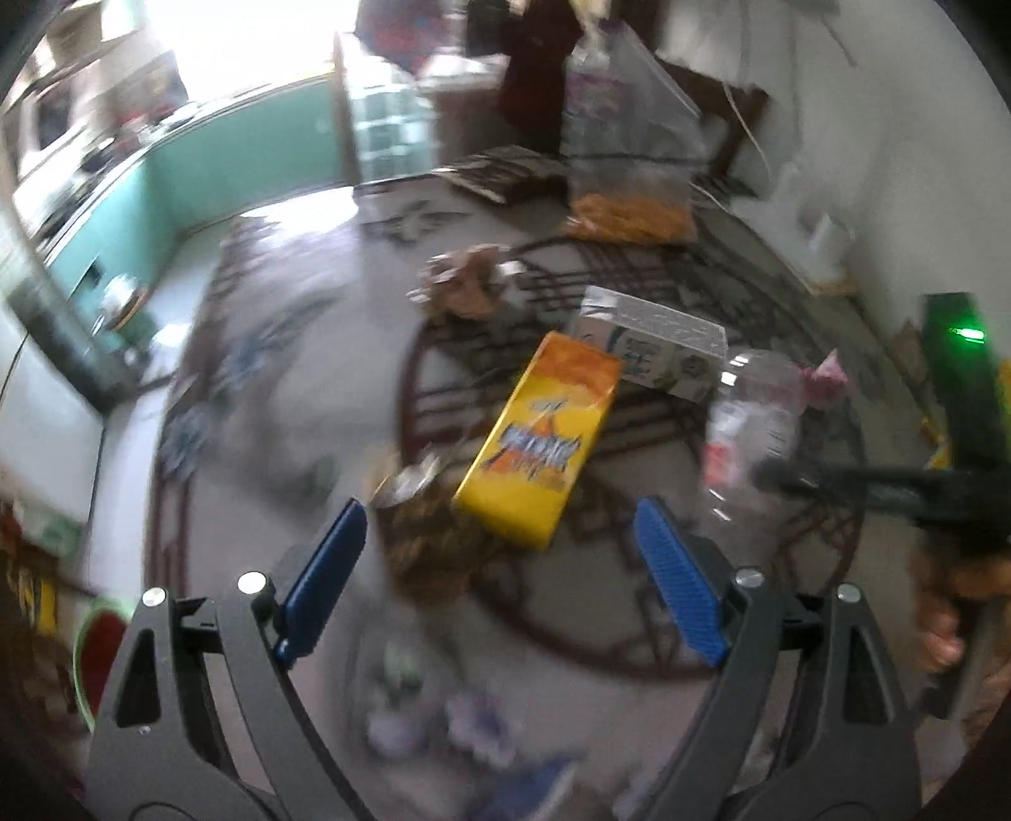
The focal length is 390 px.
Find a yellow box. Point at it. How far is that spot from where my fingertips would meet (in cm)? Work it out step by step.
Where the fingertips would meet: at (503, 497), depth ≈ 13.1 cm
Yellow box: at (521, 477), depth ≈ 20.2 cm
Ahead = object depth - fingertip depth = 20.2 - 13.1 = 7.1 cm
Right of the fingertips ≈ 1.0 cm
Down from the fingertips ≈ 0.8 cm
Total distance = sqrt(ahead^2 + right^2 + down^2) = sqrt(7.1^2 + 1.0^2 + 0.8^2) = 7.2 cm
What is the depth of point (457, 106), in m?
0.768
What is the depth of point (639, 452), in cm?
25.8
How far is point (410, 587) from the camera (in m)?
0.182
